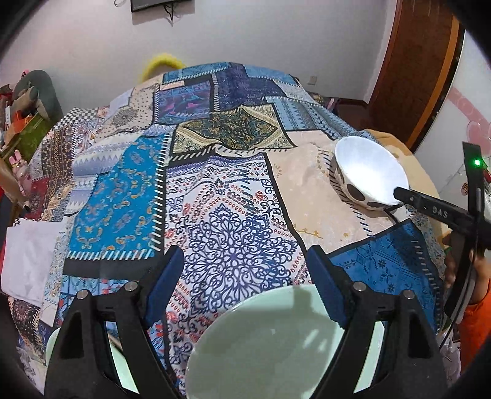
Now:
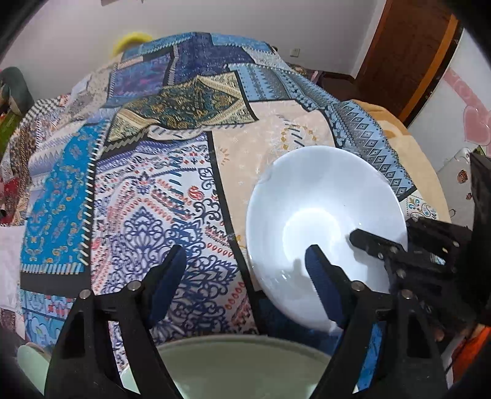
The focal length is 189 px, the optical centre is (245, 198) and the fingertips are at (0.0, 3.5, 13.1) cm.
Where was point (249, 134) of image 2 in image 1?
[294, 156]
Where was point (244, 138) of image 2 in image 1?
[291, 159]
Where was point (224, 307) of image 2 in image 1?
[290, 270]
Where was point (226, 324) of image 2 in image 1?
[291, 283]
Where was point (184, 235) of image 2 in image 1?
[256, 224]
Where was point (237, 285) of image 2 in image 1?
[298, 254]
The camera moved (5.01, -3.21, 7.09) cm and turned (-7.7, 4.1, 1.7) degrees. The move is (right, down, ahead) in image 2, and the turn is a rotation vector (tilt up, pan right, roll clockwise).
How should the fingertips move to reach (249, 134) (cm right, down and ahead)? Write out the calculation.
In image 1: (294, 156)
Lens distortion: small
Without the rotation = (294, 156) rotated by (7.7, -4.1, -1.7) degrees = (280, 128)
Disparity in x = 280 − 249 = 31 px
Pixels from centre = 280 − 245 = 35 px
Depth = (focal length × move right − pixels from centre × move ahead) / disparity = (189 × 5.01 − 35 × 7.09) / 31 = (946.89 − 248.15) / 31 = 698.74 / 31 = 22.5 cm
Right of the camera ≈ 0.5 cm
Down from the camera ≈ -7.9 cm
Offset = (right, down, depth) − fingertips = (0.5, -7.9, 22.5) − (0.0, 3.5, 13.1) = (0.5, -11.4, 9.4) cm
If I closed now, would that point be between the fingertips? no
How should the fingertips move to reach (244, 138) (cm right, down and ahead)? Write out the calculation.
In image 1: (291, 159)
Lens distortion: small
Without the rotation = (291, 159) rotated by (7.7, -4.1, -1.7) degrees = (277, 131)
Disparity in x = 277 − 244 = 33 px
Pixels from centre = 277 − 245 = 32 px
Depth = (focal length × move right − pixels from centre × move ahead) / disparity = (189 × 5.01 − 32 × 7.09) / 33 = (946.89 − 226.88) / 33 = 720.01 / 33 = 21.8 cm
Right of the camera ≈ -0.1 cm
Down from the camera ≈ -7.2 cm
Offset = (right, down, depth) − fingertips = (-0.1, -7.2, 21.8) − (0.0, 3.5, 13.1) = (-0.1, -10.7, 8.7) cm
If I closed now, would that point be between the fingertips? no
